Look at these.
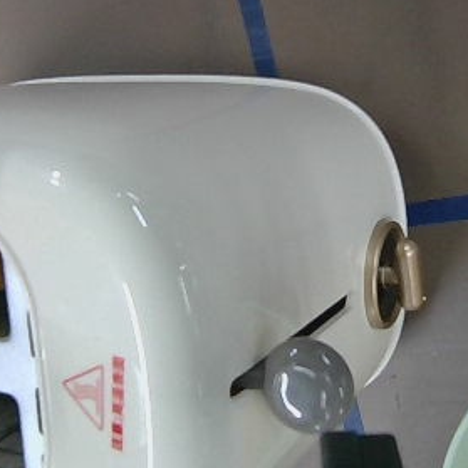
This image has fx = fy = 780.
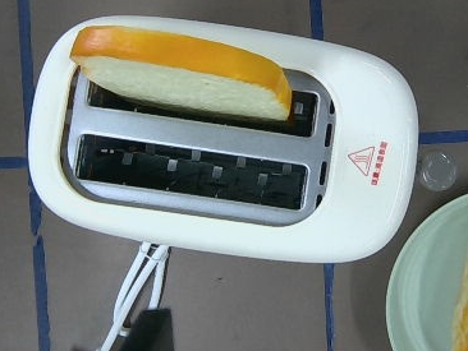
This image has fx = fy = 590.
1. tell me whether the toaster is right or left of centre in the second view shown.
right
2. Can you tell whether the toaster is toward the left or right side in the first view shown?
left
